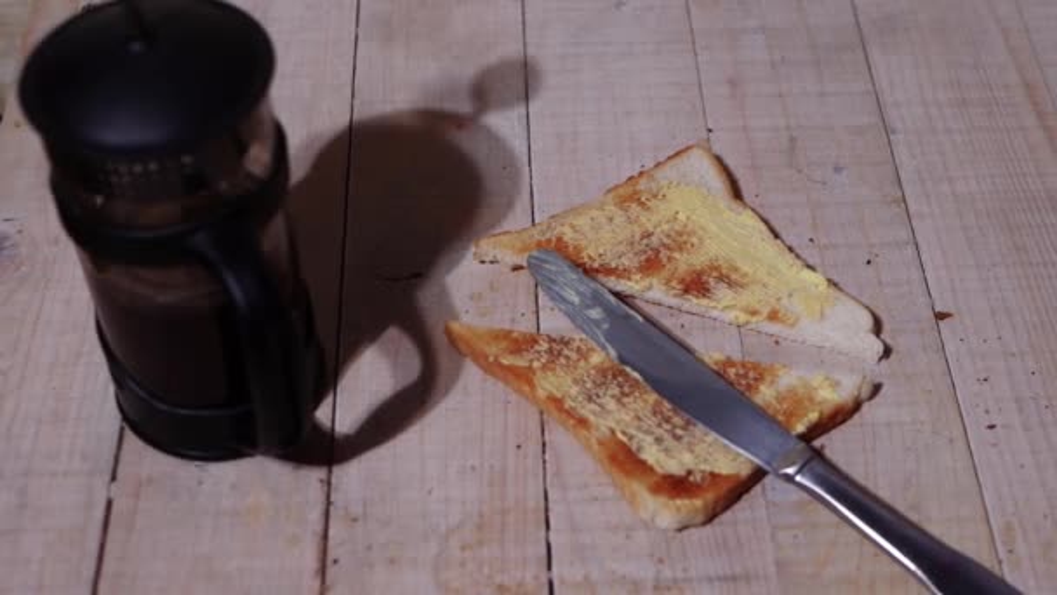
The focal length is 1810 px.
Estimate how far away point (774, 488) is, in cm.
61.3
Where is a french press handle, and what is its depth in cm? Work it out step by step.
Position in the image: (261, 334)
Opposite edges: (228, 220), (292, 446)
Span in the image = √((292 - 228)² + (446 - 220)²) = 235 px
Real span ≈ 6.9 cm
Depth = focal length × real span / span in the image = 1810 × 6.9 / 235 = 53.1 cm
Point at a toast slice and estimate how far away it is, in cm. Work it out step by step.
Position in the image: (647, 423)
Opposite edges: (452, 343), (838, 423)
Span in the image = √((838 - 452)² + (423 - 343)²) = 394 px
Real span ≈ 13.5 cm
Depth = focal length × real span / span in the image = 1810 × 13.5 / 394 = 62.0 cm
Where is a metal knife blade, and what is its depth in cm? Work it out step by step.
Position in the image: (664, 366)
Opposite edges: (529, 258), (797, 463)
Span in the image = √((797 - 529)² + (463 - 258)²) = 337 px
Real span ≈ 11.5 cm
Depth = focal length × real span / span in the image = 1810 × 11.5 / 337 = 61.8 cm
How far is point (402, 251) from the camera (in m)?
0.681
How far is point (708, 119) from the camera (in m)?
0.736
